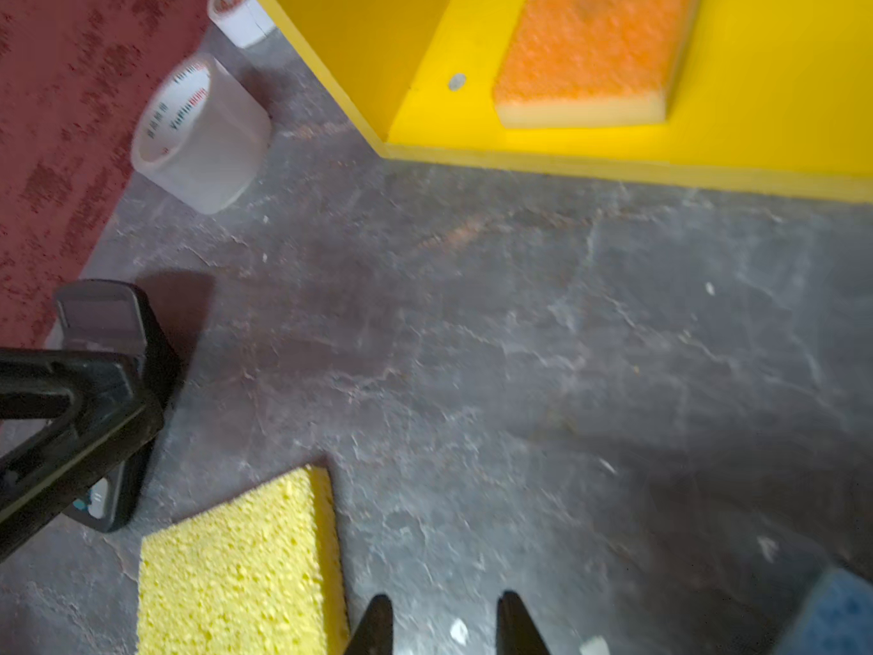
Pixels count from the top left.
> How far in the gripper's pointing direction does the orange sponge lie beyond the fingertips in cm? Leave out the unit.
13.6
> does the tape roll seen at (204, 126) fall within 20 centimeters of gripper tips
(Y/N)
N
> Test item: indicate whether the orange sponge is located left or right of the gripper.
right
